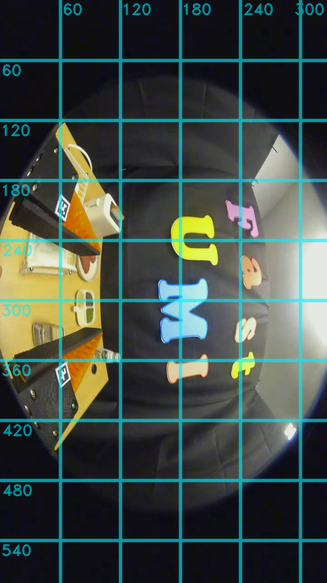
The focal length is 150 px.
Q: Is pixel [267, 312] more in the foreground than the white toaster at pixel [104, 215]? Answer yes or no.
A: no
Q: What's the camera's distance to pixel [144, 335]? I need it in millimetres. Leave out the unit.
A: 796
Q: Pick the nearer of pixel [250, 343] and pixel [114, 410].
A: pixel [114, 410]
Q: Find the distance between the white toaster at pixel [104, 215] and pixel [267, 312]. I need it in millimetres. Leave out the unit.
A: 1293
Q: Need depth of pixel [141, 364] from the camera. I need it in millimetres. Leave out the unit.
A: 804
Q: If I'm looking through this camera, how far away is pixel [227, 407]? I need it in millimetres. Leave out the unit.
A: 715
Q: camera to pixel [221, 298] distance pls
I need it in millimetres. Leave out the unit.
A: 795
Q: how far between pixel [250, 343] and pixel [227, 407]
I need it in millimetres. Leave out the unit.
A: 504
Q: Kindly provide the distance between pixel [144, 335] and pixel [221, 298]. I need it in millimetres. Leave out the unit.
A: 544
